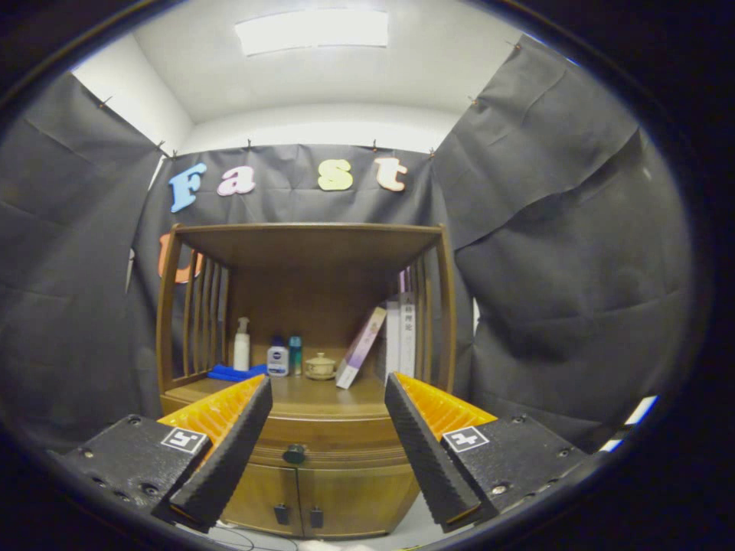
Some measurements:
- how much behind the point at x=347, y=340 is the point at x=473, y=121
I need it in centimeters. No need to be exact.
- 19 cm
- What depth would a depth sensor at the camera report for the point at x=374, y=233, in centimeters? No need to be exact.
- 45 cm
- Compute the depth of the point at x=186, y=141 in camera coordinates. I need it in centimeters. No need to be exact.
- 169 cm
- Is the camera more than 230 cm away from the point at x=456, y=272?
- no
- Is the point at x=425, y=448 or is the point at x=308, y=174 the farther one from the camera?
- the point at x=308, y=174
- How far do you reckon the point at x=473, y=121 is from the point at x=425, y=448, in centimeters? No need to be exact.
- 138 cm
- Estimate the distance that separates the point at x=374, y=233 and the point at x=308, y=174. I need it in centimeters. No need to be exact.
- 99 cm
